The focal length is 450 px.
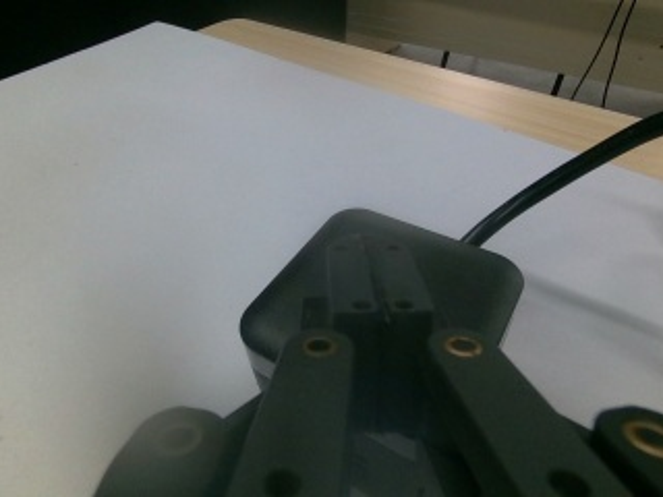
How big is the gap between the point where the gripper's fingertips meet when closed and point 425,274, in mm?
19

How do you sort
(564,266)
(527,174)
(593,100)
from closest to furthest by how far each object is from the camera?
(564,266) < (527,174) < (593,100)

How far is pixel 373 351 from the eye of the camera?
78 mm

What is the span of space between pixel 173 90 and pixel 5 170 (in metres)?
0.131

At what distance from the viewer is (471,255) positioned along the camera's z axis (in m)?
0.125

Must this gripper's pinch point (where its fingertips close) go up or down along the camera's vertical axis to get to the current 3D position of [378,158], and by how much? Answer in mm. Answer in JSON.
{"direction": "up", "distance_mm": 58}

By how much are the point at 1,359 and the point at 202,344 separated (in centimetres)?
8.4

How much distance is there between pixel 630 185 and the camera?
229 millimetres

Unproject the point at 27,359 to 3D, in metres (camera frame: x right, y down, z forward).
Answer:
(-0.123, 0.045, 0.179)

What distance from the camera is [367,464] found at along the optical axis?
0.302ft

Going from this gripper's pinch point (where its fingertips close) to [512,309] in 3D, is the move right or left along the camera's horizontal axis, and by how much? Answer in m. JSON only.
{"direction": "right", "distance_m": 0.040}

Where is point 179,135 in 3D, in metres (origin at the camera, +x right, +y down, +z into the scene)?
(-0.102, -0.075, 0.298)

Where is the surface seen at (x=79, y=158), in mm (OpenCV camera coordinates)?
(-163, -58, 287)

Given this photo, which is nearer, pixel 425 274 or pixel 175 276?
pixel 425 274

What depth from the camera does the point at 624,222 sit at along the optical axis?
210 mm

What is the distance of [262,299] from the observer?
0.119 meters

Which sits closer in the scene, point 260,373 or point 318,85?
point 260,373

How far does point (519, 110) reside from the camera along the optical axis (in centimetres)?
32.5

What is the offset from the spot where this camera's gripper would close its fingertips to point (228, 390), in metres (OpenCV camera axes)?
(-0.044, 0.045, 0.051)

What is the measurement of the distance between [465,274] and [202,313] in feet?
0.379

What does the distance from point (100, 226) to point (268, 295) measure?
0.160 metres

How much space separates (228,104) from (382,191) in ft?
0.497

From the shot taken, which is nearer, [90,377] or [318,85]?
[90,377]

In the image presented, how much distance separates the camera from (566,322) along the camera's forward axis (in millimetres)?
175

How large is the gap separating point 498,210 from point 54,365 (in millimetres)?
183

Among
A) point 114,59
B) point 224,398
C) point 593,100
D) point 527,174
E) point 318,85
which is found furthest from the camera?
point 593,100

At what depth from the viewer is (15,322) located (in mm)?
193
